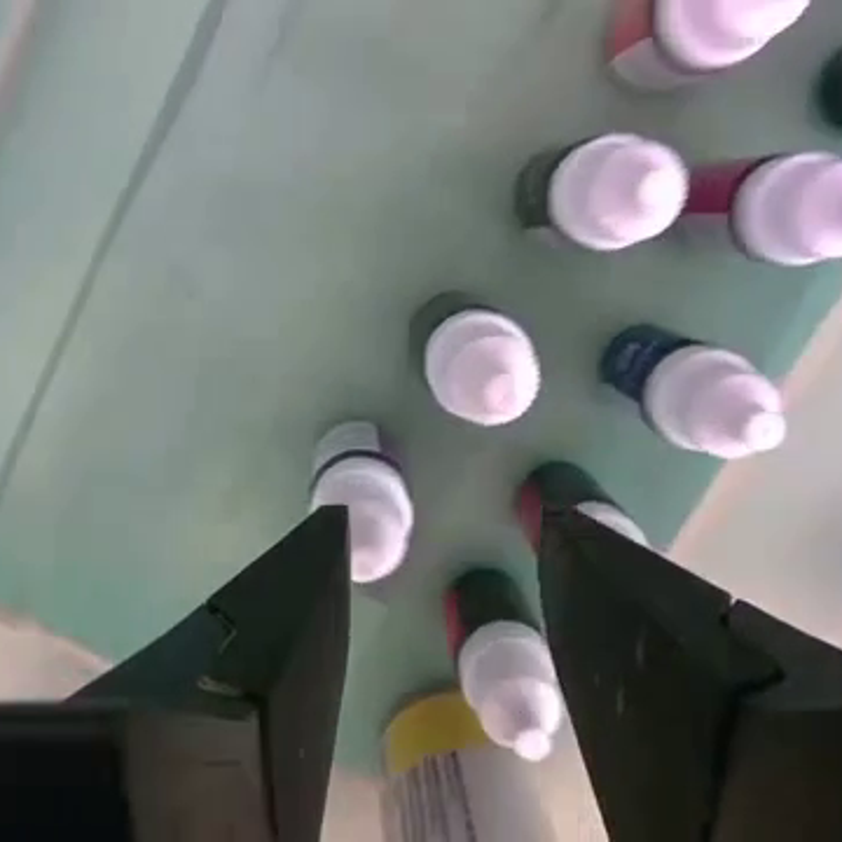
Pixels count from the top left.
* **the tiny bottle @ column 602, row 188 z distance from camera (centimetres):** 11.3
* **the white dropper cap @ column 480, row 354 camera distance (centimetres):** 11.6
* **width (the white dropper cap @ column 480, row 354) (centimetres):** 1.9
